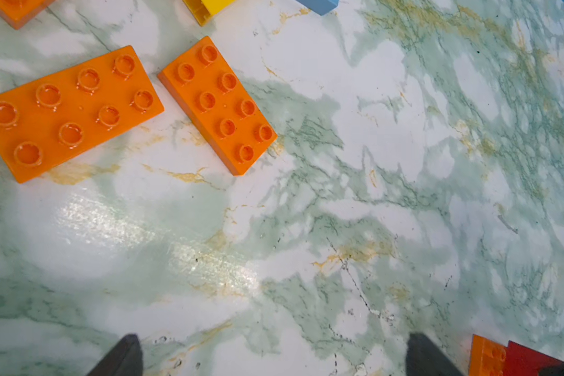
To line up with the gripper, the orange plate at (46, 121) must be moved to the right in this image.
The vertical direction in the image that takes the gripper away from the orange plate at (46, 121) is down.
